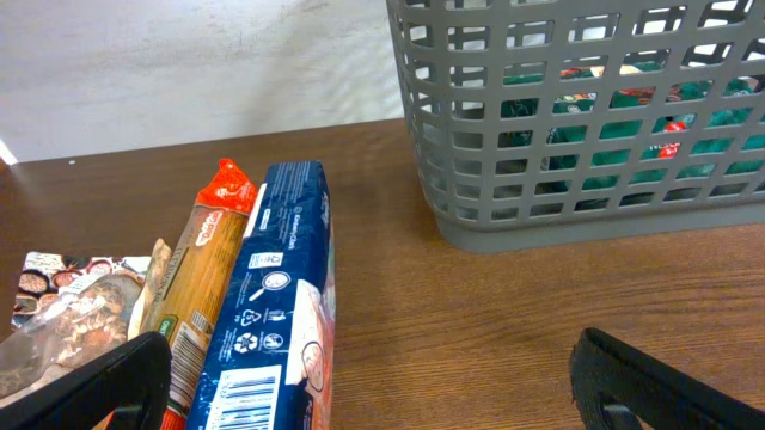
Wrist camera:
How much left-right adjustment before the fingers are lined up with the blue packet at pixel x=269, y=312? Tell me briefly. Answer: 6.6 centimeters to the left, more or less.
Quick one: lateral offset from the jaws to the orange packet at pixel x=204, y=281? Tell me briefly. Answer: About 12.5 centimeters to the left, I think.
